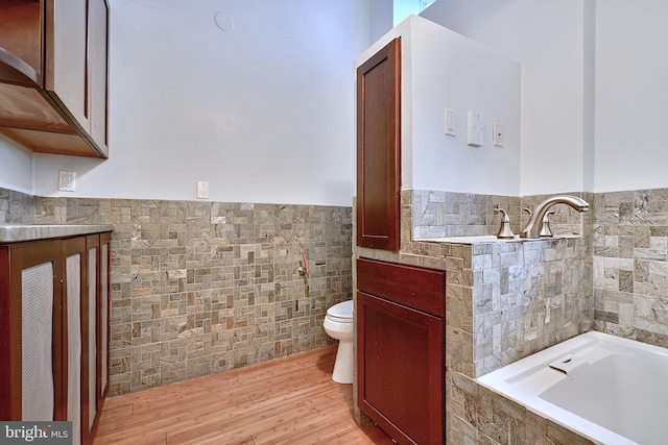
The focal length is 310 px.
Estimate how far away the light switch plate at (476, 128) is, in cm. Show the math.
Edges: (475, 111), (475, 146)
Physical size ≈ 18.8 cm
Size in pixels = 146 - 111 = 35 px
Depth = focal length * physical size / size in pixels = 310 * 18.8 / 35 = 166.5 cm
